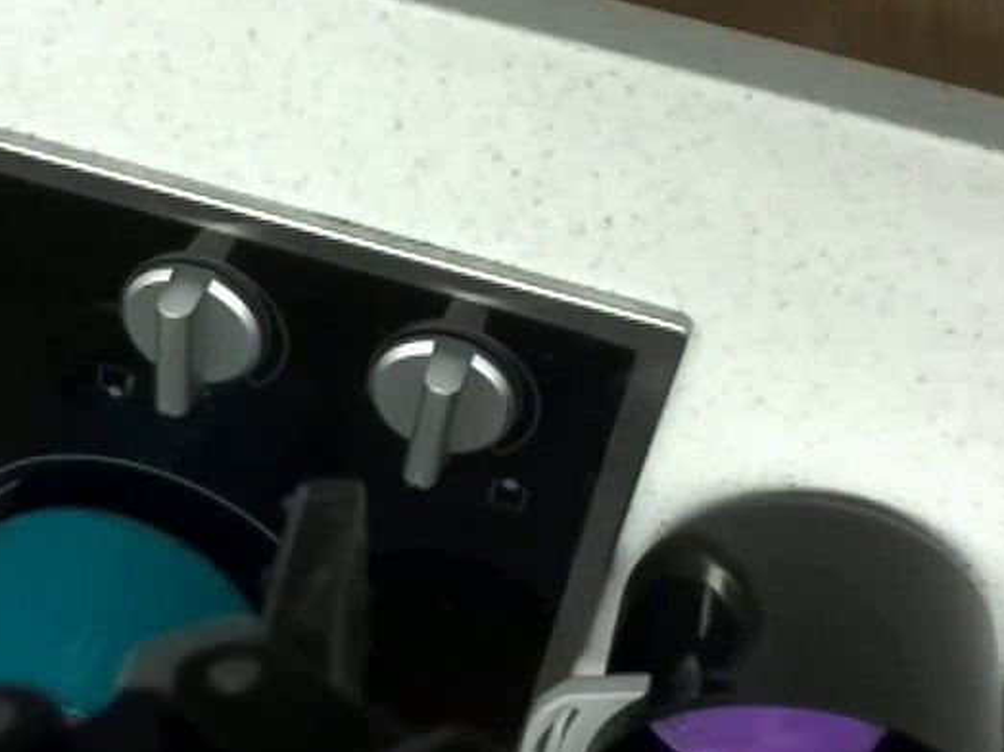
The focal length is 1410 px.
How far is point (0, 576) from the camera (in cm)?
44.6
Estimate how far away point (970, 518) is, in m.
0.40
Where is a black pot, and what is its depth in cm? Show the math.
Pixel: (822, 668)
Edge pixels: (638, 677), (997, 660)
Apparent size = √((997 − 638)² + (677 − 660)²) = 359 px
True size ≈ 9.7 cm
Depth = focal length × true size ÷ apparent size = 1410 × 9.7 ÷ 359 = 38.1 cm
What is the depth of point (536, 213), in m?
0.37
